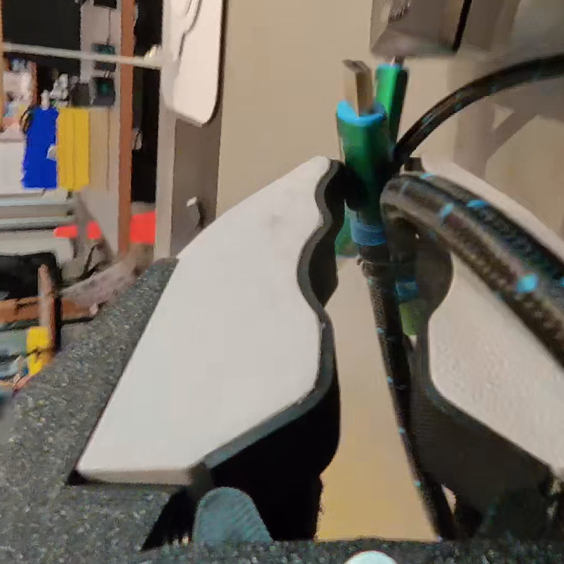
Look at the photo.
Comparing point (425, 532) with point (122, 333), the nearer to the camera is point (122, 333).
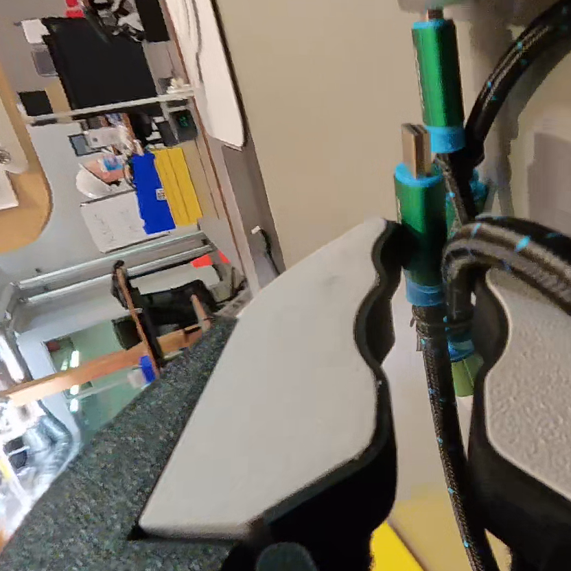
Comparing point (278, 334) with point (313, 520), the nearer to the camera is point (313, 520).
